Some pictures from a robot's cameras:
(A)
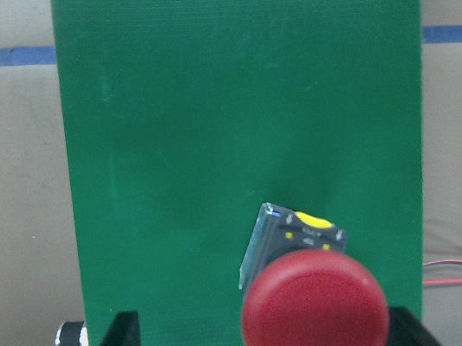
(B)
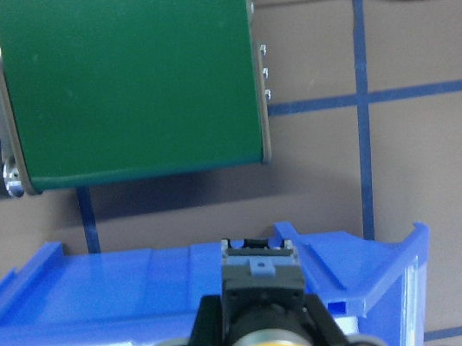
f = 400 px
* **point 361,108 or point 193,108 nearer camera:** Point 193,108
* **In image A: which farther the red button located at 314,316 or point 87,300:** Point 87,300
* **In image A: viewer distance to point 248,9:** 16.3 centimetres
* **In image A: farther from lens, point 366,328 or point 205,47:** Point 205,47
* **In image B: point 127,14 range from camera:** 24.1 centimetres
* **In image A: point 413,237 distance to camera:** 17.5 centimetres
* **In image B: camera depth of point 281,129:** 33.6 centimetres
